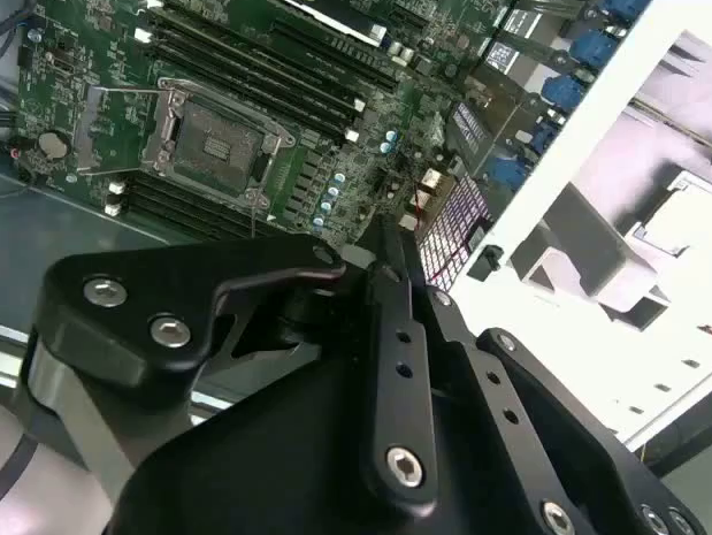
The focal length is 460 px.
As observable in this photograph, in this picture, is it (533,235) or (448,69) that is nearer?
(448,69)

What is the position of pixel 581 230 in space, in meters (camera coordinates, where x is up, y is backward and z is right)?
(0.023, -0.285, 0.142)

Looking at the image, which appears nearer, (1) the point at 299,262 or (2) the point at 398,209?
(1) the point at 299,262

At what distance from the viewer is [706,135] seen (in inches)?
13.12

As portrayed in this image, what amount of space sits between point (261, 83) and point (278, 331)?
0.843 ft

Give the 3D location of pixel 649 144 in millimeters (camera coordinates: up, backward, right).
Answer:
(93, -339, 221)

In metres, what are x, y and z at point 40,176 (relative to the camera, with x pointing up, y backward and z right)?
(0.072, -0.359, -0.251)

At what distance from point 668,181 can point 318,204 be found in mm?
272

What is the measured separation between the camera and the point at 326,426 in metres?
0.074

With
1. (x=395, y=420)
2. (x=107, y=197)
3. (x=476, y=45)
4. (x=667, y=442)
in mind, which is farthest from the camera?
(x=667, y=442)

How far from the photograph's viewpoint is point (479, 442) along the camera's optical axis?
8.0 centimetres

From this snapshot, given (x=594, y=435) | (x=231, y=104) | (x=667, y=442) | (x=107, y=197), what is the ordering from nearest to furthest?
(x=594, y=435) → (x=231, y=104) → (x=107, y=197) → (x=667, y=442)

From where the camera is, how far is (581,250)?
0.273 metres

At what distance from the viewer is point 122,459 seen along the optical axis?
6.2 centimetres

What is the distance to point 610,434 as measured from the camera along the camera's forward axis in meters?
0.094

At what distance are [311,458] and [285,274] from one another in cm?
4.3

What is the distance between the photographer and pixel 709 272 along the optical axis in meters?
0.403

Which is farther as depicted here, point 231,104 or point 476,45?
point 231,104

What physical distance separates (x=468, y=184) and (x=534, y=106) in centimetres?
8.4

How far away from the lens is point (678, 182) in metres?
0.341

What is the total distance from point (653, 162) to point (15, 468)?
0.580m

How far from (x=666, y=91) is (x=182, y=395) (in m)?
0.379

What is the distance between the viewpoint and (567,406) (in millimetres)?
98
